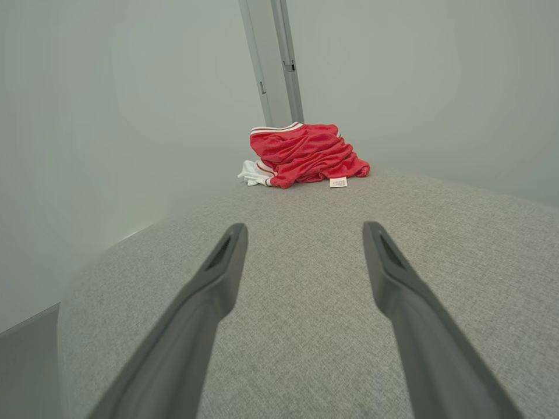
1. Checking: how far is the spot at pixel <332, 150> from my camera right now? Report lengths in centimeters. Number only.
45.5
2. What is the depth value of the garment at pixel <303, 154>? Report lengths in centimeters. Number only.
44.3
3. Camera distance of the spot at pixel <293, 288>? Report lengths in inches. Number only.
10.4
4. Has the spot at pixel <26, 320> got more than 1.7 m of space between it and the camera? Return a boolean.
false
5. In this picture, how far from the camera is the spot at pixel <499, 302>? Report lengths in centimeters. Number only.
20.3
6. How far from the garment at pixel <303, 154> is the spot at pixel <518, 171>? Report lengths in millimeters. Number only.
453
